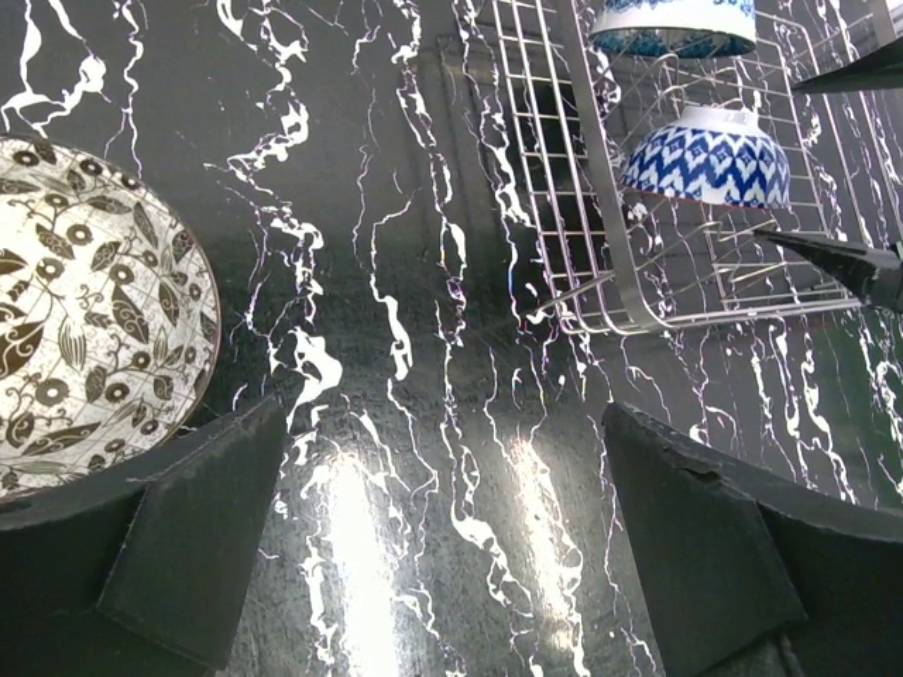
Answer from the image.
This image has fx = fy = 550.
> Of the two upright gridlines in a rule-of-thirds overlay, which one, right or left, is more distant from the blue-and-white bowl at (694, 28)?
left
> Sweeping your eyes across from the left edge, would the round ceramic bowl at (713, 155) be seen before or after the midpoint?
after
